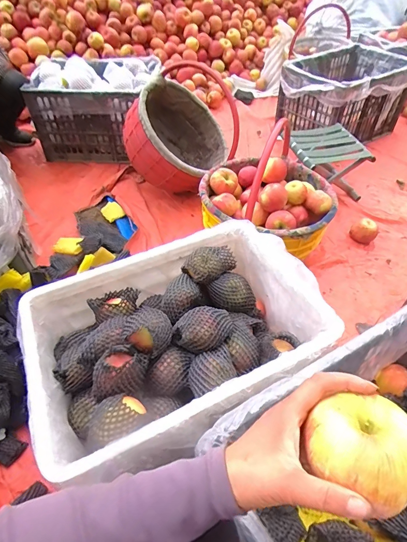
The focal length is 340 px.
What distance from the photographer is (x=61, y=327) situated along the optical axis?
0.694 meters

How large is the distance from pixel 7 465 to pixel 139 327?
16.91 inches

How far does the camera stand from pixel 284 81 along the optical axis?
151.9 cm

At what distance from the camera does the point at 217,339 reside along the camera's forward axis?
593mm

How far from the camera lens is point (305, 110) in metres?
1.536

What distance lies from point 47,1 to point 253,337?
2.385 metres

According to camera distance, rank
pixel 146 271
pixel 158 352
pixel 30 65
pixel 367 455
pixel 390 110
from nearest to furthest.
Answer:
1. pixel 367 455
2. pixel 158 352
3. pixel 146 271
4. pixel 390 110
5. pixel 30 65

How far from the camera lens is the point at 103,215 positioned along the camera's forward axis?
4.073 ft

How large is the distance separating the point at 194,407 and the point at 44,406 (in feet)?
0.707

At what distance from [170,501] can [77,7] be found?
2.631 meters

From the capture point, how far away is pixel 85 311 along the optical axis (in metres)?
0.710

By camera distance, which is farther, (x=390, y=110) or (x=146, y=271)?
(x=390, y=110)

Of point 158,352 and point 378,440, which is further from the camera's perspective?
point 158,352

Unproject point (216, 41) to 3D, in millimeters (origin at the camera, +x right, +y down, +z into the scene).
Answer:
(78, -1406, 2109)

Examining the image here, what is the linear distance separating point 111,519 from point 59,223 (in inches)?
43.62

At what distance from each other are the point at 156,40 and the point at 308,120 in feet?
3.944

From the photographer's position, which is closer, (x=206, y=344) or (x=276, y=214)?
(x=206, y=344)

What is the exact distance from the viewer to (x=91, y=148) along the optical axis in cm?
153.7

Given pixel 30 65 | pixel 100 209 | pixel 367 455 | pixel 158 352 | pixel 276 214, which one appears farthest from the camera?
pixel 30 65

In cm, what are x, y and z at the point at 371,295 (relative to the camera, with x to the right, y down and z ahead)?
(48.4, 7.1, 99.6)

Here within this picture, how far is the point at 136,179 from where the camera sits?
1.408 metres

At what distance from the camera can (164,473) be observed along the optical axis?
267 millimetres

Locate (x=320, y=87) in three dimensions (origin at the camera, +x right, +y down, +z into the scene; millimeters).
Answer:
(470, -739, 1386)
